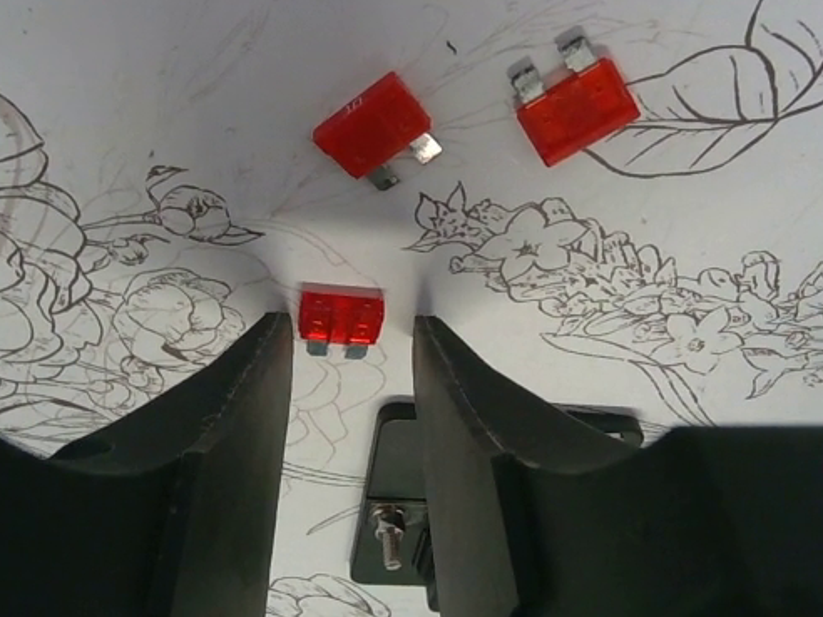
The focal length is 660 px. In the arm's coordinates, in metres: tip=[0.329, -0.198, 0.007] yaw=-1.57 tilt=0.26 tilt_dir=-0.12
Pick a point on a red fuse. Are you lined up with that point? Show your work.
Red fuse: at (342, 318)
Spot straight below the gripper: (329, 326)
Error right in the picture: about 0.002 m
Error up in the picture: about 0.002 m
Picture right, in the arm's axes = (cos(yaw), sin(yaw)) = (cos(-1.57), sin(-1.57)) = (0.001, -1.000)
Picture up, in the arm's axes = (-sin(yaw), cos(yaw)) = (1.000, 0.001)
Move = error right * picture right + error up * picture up = 0.002 * (0.001, -1.000) + 0.002 * (1.000, 0.001) = (0.002, -0.002) m
Target = tip + move = (0.329, -0.198) + (0.002, -0.002) = (0.331, -0.200) m
Distance to move = sqrt(0.002^2 + (-0.002)^2) = 0.003 m
Lined up (within 0.02 m)? 0.003 < 0.02, so yes
